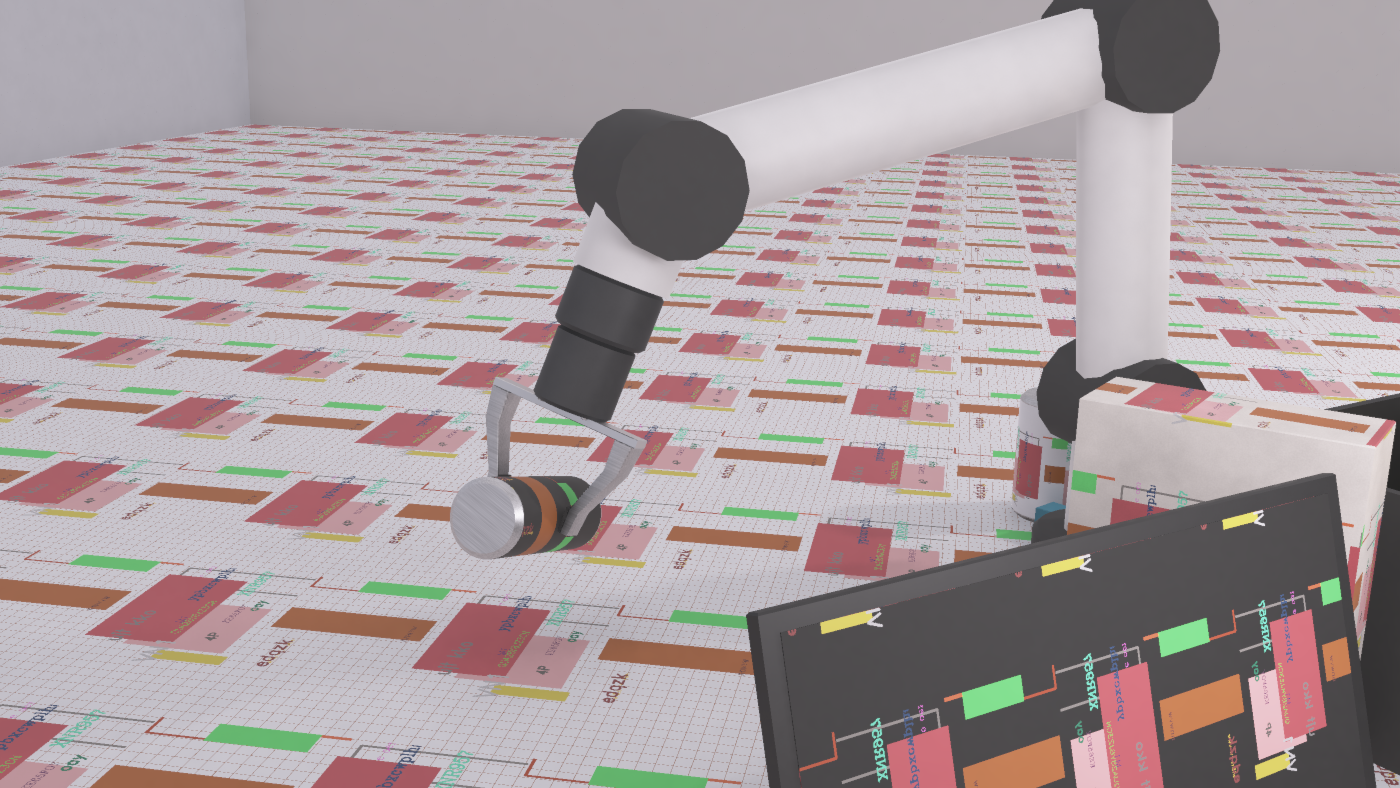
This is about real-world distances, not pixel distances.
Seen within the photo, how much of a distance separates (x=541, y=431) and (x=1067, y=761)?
0.981 meters

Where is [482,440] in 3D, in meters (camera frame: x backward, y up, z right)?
(-1.524, -0.047, -0.221)

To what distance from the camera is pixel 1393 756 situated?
905mm

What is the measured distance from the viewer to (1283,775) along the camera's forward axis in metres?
0.716

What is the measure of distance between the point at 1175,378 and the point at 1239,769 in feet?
1.584

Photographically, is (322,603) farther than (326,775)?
Yes

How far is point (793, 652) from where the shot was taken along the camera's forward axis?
569 mm

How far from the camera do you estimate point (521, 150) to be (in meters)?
4.277

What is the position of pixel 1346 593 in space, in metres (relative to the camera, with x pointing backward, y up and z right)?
(-0.751, -0.100, 0.323)

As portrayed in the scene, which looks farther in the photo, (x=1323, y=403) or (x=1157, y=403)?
(x=1323, y=403)

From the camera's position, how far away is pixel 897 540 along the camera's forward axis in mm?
1273

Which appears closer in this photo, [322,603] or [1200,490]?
[1200,490]

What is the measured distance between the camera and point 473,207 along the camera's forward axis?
3.141m

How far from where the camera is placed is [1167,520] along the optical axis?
68.4cm

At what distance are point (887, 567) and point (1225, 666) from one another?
0.522 m

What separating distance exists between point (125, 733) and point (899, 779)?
1.765 feet

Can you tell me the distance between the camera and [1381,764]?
91.2cm

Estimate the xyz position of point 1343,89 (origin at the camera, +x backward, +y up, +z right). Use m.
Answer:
(-4.250, 0.862, 1.823)

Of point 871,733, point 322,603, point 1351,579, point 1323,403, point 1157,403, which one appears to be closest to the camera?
point 871,733

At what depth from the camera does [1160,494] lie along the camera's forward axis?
86.3 cm

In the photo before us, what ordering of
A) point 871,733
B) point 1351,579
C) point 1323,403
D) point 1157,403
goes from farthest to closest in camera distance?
point 1323,403, point 1157,403, point 1351,579, point 871,733

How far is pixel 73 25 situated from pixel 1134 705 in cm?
381.8

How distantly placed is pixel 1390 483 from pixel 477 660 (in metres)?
0.687
